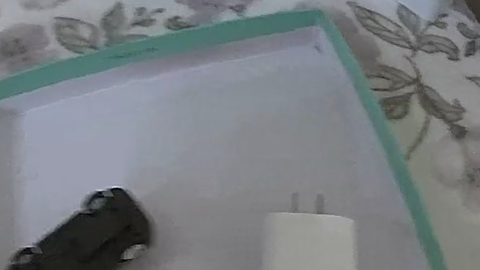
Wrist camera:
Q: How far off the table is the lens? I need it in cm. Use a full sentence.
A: The camera is 21.2 cm above the table.
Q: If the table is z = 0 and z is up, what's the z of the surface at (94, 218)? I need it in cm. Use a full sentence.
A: Measured up from the table, the surface at (94, 218) is at 2.8 cm.
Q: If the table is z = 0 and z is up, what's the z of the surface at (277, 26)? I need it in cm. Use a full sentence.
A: Relative to the table, the height of the surface at (277, 26) is 2.2 cm.
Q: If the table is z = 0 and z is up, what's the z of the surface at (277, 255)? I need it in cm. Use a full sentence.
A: The surface at (277, 255) is 3.0 cm above the table.
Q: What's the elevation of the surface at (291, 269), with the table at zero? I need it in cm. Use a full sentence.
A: Relative to the table, the height of the surface at (291, 269) is 3.0 cm.
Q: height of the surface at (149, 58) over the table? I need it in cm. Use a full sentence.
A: Measured up from the table, the surface at (149, 58) is at 1.7 cm.
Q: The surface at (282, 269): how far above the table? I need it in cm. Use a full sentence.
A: Measured up from the table, the surface at (282, 269) is at 3.0 cm.
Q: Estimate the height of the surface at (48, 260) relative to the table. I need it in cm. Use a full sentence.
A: The surface at (48, 260) is 2.6 cm above the table.
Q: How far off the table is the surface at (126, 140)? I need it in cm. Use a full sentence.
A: Relative to the table, the height of the surface at (126, 140) is 0.0 cm.
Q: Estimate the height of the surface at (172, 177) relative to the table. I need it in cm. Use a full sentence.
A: Measured up from the table, the surface at (172, 177) is at 0.0 cm.
